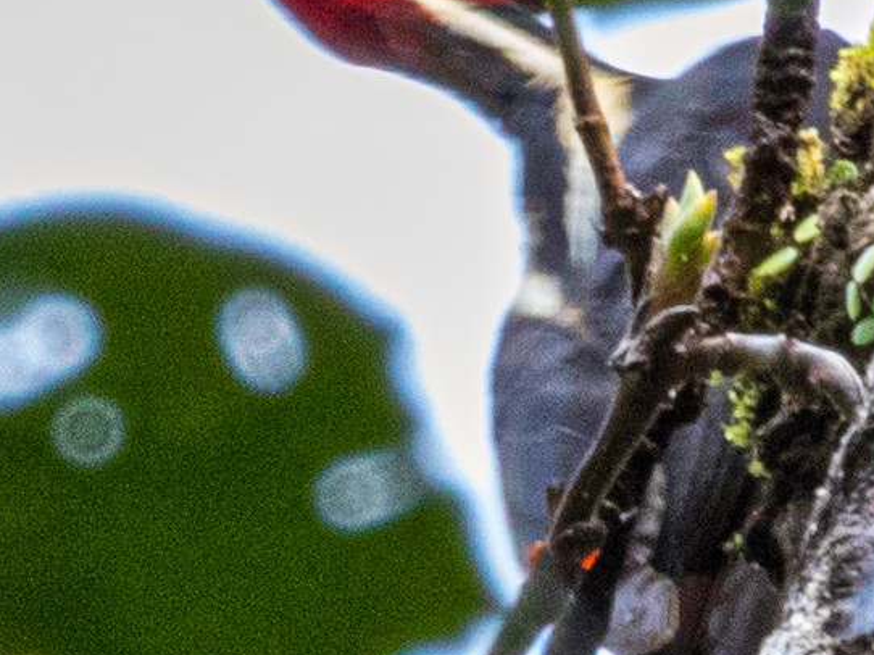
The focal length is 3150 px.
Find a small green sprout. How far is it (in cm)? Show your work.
Position in the image: (686, 242)
Opposite edges: (673, 305), (697, 176)
Span in the image = √((697 - 673)² + (305 - 176)²) = 131 px
True span ≈ 3.4 cm
Depth = focal length · true span / span in the image = 3150 · 3.4 / 131 = 81.8 cm
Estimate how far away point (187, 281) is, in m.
0.403
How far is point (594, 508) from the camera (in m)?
0.828
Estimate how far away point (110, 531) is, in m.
0.410
